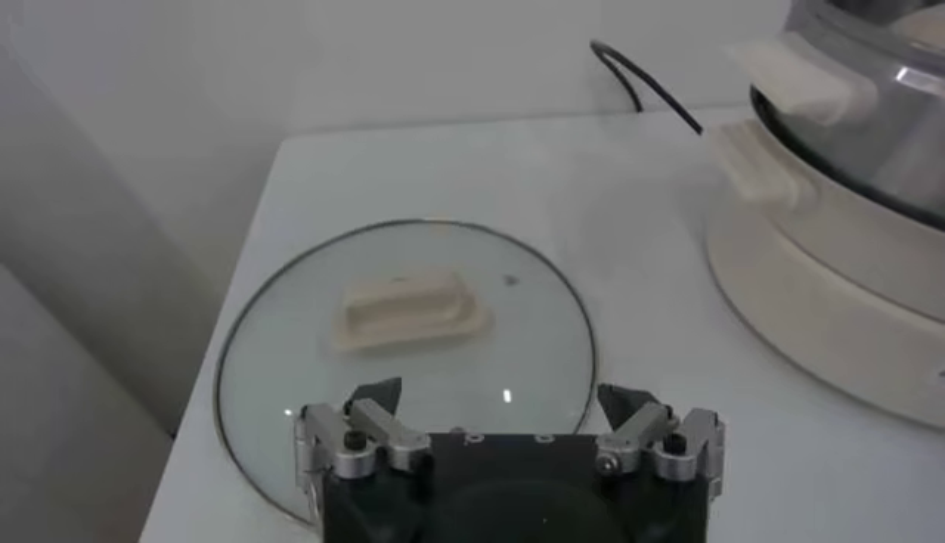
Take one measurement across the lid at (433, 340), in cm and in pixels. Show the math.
Actual span ~ 27.7 cm
Opposite edges: (215, 411), (576, 294)
Apparent span = sqrt((576 - 215)**2 + (411 - 294)**2) = 379 px
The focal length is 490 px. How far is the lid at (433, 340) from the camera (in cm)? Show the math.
Distance = focal length * actual span / apparent span = 490 * 27.7 / 379 = 35.8 cm
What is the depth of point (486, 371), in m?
0.347
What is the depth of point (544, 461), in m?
0.147
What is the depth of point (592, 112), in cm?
62.1
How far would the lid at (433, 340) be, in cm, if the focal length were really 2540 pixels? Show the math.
Distance = focal length * actual span / apparent span = 2540 * 27.7 / 379 = 185.6 cm
